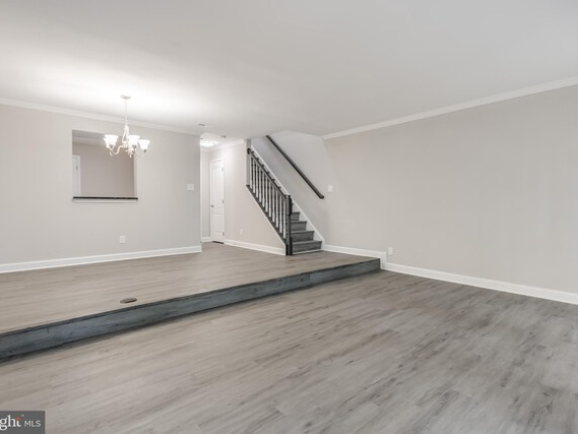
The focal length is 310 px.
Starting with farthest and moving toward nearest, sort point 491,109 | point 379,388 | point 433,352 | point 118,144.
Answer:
1. point 118,144
2. point 491,109
3. point 433,352
4. point 379,388

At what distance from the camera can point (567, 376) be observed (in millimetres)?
2092

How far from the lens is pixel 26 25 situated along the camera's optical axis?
8.31 ft

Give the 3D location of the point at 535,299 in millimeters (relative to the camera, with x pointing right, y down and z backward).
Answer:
(3089, 1029, -3731)

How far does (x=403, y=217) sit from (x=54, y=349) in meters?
4.79

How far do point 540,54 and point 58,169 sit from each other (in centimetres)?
641

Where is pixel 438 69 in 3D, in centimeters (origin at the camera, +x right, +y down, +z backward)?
(159, -157, -322)

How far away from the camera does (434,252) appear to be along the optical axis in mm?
4790

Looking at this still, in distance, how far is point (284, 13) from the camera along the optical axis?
2.31 m

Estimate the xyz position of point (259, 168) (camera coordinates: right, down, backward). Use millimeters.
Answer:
(-673, -1133, -7190)

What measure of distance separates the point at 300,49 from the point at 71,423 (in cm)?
315

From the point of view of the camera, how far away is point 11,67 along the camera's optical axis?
337cm

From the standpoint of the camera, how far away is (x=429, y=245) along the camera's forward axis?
15.9 ft

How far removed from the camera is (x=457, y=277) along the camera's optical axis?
4.52 metres

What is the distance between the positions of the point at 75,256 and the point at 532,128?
690 cm

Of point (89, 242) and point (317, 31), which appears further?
point (89, 242)

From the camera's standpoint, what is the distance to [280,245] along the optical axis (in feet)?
20.6

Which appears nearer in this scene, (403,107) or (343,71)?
(343,71)

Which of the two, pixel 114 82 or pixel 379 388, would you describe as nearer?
pixel 379 388

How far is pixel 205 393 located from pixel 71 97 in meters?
4.33

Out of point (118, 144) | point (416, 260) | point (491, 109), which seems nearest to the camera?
point (491, 109)

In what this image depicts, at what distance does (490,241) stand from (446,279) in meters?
0.86

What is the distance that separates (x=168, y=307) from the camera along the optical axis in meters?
3.23
